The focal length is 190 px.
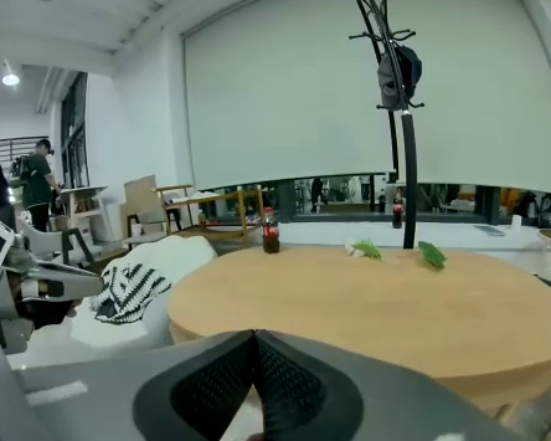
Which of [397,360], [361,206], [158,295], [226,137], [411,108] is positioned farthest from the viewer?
[361,206]

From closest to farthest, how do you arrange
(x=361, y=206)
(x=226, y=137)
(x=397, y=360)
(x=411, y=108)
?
(x=397, y=360), (x=411, y=108), (x=226, y=137), (x=361, y=206)

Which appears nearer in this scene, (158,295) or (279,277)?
(279,277)

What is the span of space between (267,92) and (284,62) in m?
0.28

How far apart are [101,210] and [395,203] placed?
291.5 centimetres

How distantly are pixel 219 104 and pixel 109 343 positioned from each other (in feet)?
5.88

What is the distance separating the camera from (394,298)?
0.31m

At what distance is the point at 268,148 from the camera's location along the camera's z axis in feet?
4.64

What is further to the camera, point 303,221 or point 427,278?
point 303,221

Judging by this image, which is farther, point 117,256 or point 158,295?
point 117,256

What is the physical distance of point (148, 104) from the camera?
151.2 cm

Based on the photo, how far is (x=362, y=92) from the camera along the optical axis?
3.638 ft

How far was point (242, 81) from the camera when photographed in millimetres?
1367

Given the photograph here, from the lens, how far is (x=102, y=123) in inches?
74.02

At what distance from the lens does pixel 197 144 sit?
1629 mm

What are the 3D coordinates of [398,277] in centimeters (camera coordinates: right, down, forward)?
(28.8, 12.6, 38.7)

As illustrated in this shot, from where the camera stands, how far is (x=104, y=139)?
75.12 inches

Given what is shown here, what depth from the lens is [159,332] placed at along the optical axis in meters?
0.52

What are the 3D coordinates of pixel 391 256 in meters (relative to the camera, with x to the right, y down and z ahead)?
(0.348, 0.102, 0.514)

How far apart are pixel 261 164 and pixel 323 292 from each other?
1.26m

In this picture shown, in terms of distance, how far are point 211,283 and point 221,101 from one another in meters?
1.61

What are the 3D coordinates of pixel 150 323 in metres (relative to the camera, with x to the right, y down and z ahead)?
(-0.447, 0.371, 0.532)

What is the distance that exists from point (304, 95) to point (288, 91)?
12.9cm
